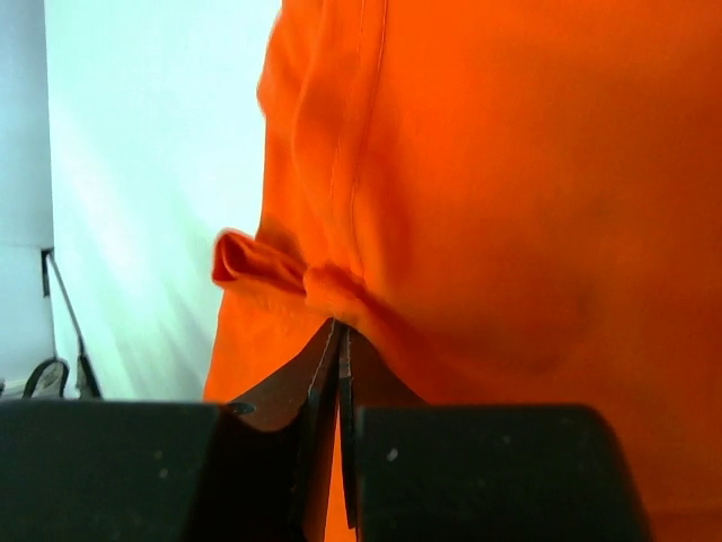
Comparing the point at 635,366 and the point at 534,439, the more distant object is the point at 635,366.
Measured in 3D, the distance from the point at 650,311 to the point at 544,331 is 2.2 cm.
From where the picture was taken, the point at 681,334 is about 8.2 cm away.
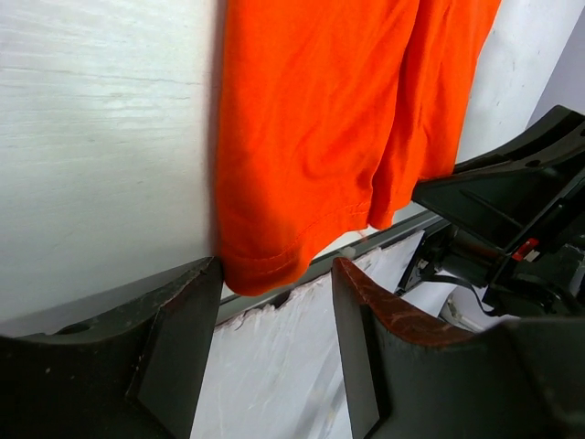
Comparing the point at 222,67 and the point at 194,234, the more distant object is the point at 194,234.
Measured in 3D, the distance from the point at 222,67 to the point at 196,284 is 7.0 cm.
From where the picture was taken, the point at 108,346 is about 6.1 cm away.
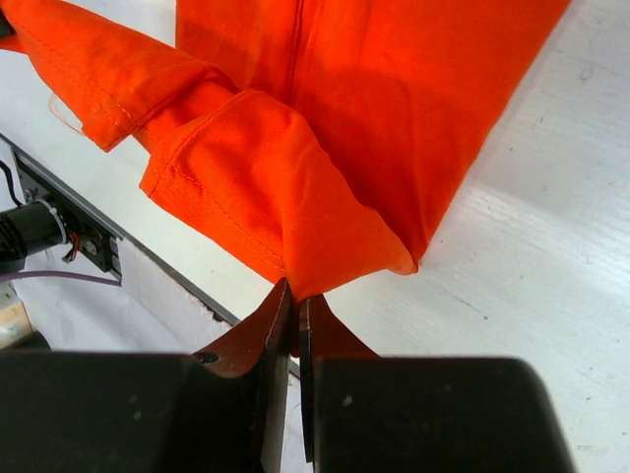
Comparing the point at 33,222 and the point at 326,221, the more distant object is the point at 33,222.
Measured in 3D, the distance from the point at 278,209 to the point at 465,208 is 11.0 cm.
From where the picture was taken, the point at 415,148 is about 20.0 cm away.
